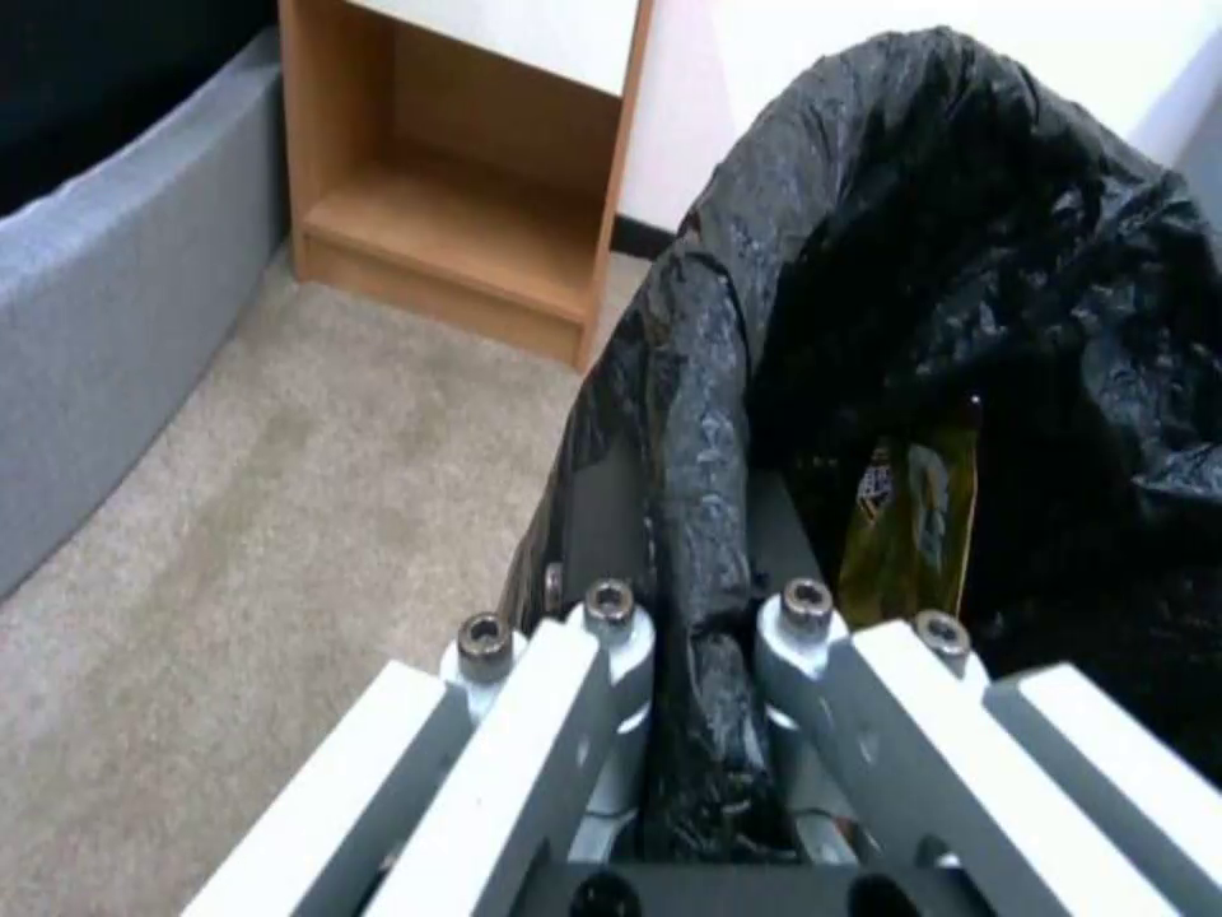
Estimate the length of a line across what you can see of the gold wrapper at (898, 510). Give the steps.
Real size ≈ 3.8 cm
Edges: (854, 505), (973, 520)
Size in the image = √((973 - 854)² + (520 - 505)²) = 120 px
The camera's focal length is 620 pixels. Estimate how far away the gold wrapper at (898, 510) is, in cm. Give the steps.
Depth = focal length · real size / size in the image = 620 · 3.8 / 120 = 19.6 cm
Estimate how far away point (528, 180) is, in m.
1.018
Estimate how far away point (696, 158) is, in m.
1.027
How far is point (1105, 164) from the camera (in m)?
0.162
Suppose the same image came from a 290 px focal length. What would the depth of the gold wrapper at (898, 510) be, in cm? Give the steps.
Depth = focal length · real size / size in the image = 290 · 3.8 / 120 = 9.2 cm
